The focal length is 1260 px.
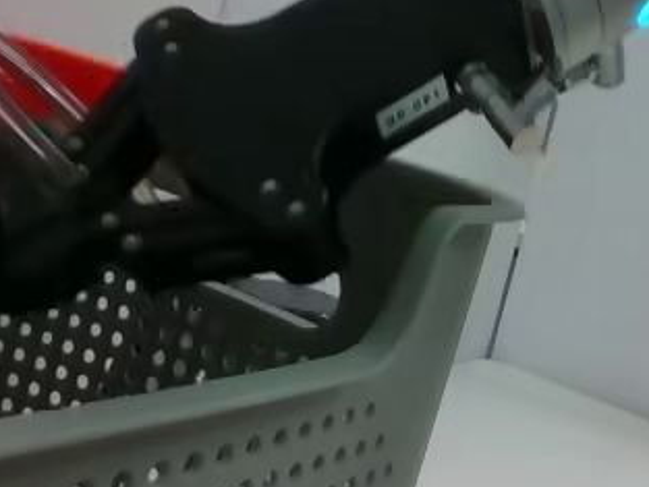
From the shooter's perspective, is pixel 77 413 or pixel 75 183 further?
pixel 75 183

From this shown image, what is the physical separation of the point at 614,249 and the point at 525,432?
18.7 centimetres

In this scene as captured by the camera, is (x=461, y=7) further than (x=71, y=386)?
No

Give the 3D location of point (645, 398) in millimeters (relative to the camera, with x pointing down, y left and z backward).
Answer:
(111, -229, -901)

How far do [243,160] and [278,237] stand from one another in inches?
0.88

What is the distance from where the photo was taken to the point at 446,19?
1.068 feet

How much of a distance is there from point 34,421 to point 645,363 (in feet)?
2.43

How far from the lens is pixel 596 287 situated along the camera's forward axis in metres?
0.92

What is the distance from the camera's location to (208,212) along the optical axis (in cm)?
33.3

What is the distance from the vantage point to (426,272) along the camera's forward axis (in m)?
0.30

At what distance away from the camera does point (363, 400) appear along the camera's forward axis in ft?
1.02

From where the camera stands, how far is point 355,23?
326mm

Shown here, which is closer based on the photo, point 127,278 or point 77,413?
point 77,413

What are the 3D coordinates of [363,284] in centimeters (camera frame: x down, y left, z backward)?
(1.3, -1.3, -40.3)

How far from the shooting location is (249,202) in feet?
1.06

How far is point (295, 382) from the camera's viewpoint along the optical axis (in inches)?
10.76

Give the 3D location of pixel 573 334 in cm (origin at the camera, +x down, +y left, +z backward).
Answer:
(6.7, -18.3, -92.8)

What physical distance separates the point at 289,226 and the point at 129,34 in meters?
0.27

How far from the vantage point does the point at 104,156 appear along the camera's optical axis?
0.34 meters

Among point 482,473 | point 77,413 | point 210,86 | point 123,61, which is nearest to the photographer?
point 77,413

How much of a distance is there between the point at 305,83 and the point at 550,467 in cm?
46.0

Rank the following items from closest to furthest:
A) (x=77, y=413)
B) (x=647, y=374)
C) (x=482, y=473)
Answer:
(x=77, y=413) < (x=482, y=473) < (x=647, y=374)

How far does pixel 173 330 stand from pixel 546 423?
0.42 metres
